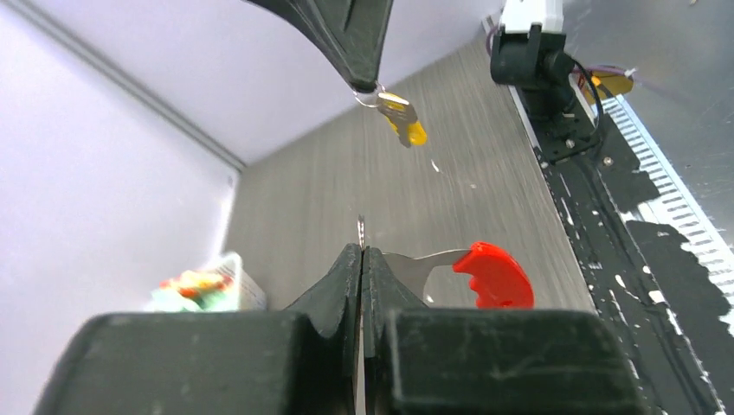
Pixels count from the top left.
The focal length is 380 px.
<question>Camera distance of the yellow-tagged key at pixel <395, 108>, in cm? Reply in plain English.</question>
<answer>The camera sees the yellow-tagged key at pixel <395, 108> at a depth of 21.0 cm.</answer>
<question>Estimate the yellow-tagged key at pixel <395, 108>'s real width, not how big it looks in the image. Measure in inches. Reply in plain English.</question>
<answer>From the image, the width of the yellow-tagged key at pixel <395, 108> is estimated at 0.6 in.</answer>
